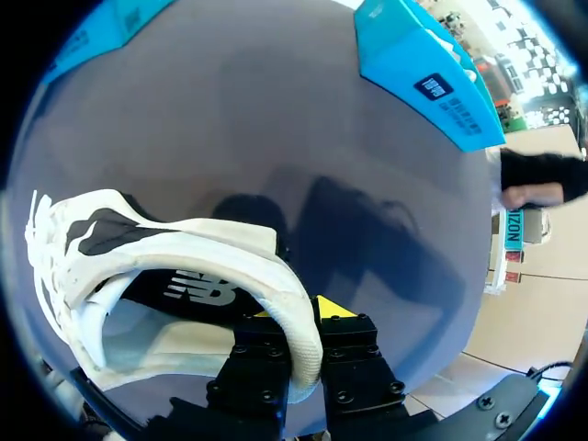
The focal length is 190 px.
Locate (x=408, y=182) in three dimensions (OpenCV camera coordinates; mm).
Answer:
(153, -66, 258)

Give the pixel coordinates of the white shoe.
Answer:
(197,241)

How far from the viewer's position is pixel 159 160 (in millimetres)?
141

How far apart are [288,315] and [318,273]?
135mm

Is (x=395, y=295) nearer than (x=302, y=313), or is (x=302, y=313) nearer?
(x=302, y=313)

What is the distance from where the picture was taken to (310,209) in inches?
7.87

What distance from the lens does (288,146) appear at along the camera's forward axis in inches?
7.50

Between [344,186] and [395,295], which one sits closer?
[344,186]

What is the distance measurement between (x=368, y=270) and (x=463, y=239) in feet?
1.021

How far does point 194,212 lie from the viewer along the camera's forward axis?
157mm

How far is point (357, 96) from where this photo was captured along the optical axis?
0.740 ft

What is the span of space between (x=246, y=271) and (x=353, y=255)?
170 millimetres

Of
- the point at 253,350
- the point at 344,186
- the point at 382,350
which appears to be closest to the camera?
the point at 253,350

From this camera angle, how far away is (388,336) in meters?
0.250

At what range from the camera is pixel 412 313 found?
0.270 metres

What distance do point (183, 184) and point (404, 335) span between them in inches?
15.20

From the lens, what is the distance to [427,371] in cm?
32.7

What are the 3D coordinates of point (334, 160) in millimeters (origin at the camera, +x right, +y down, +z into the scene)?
(32, -75, 211)
